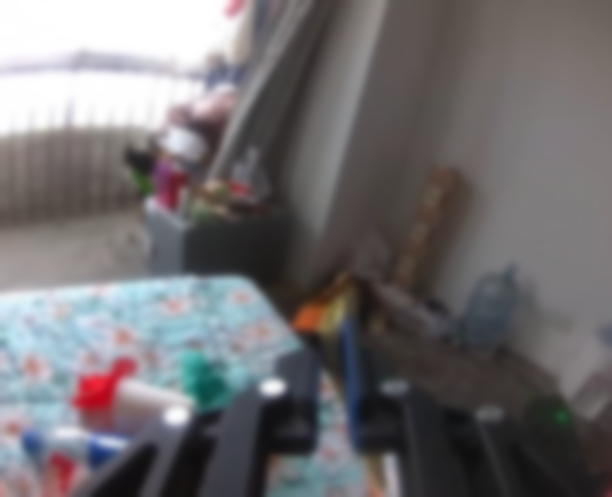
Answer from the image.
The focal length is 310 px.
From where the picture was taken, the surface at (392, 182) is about 1.69m away.
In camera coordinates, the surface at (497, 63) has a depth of 1.21m.
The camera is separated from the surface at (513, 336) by 1.39m.
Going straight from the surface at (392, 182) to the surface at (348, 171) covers 0.43m.
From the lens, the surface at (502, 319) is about 1.26m away.
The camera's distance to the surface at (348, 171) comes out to 1.38m.
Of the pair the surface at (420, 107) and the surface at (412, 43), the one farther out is the surface at (420, 107).
